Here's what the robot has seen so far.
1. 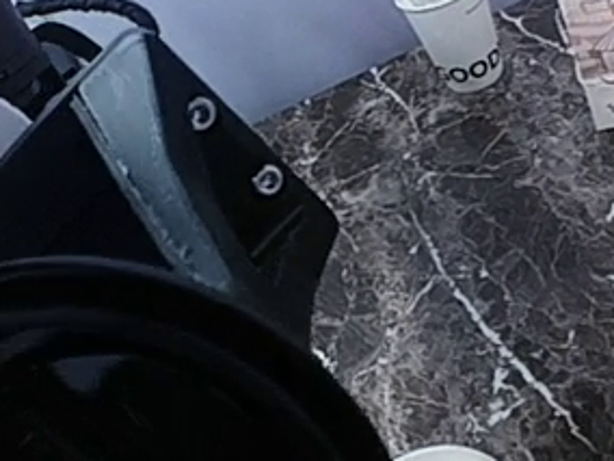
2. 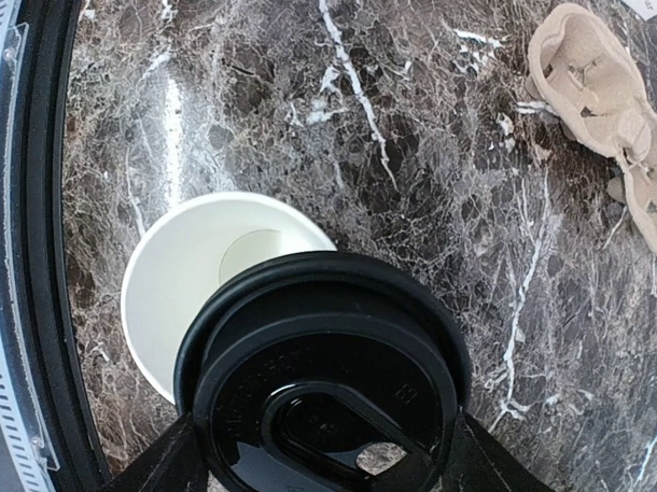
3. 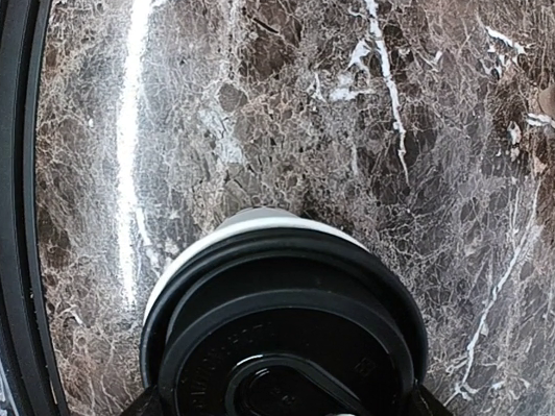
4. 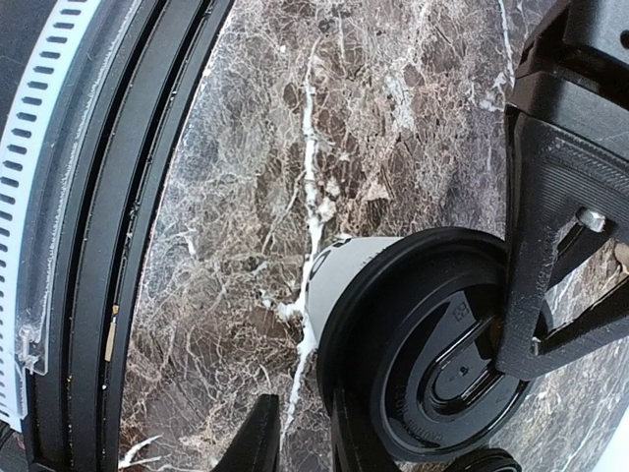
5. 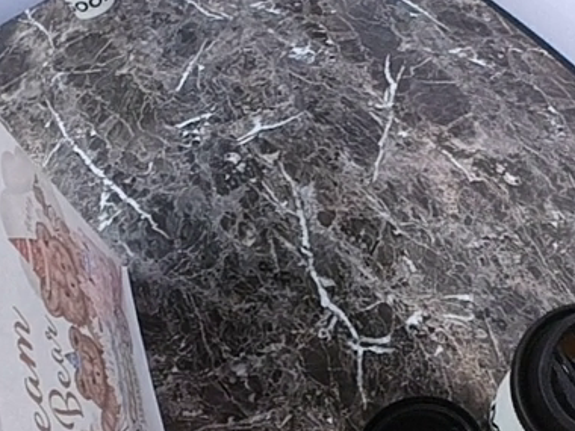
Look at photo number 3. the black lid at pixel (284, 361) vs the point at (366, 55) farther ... the point at (366, 55)
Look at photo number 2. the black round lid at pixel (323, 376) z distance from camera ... 84 mm
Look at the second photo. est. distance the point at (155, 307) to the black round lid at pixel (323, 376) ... 80 mm
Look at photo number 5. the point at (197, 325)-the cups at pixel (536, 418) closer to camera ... the cups at pixel (536, 418)
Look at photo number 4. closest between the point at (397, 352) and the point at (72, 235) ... the point at (397, 352)
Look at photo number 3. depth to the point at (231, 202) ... 211 mm
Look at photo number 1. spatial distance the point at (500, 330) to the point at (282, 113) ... 438 mm
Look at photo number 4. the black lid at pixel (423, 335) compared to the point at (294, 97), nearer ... the black lid at pixel (423, 335)
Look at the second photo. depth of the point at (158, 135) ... 226 mm
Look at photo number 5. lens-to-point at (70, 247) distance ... 309 mm
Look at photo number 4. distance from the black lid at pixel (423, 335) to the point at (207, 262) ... 139 mm
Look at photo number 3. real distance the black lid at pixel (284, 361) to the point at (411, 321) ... 39 mm
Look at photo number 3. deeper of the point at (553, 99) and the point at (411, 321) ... the point at (553, 99)
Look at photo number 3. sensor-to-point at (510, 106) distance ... 215 mm
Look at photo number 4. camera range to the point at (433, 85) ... 206 mm
